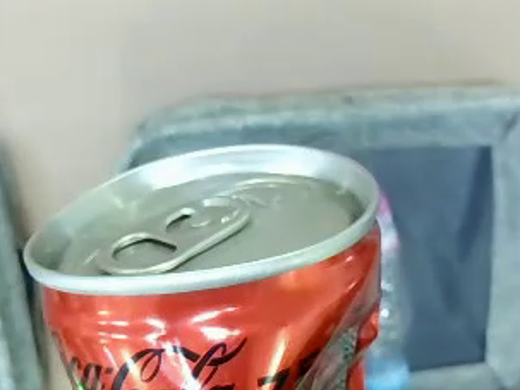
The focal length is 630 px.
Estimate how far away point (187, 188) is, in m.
0.143
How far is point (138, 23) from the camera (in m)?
0.376
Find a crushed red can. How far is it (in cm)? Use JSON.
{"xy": [210, 282], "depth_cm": 9.6}
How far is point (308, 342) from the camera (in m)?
0.101
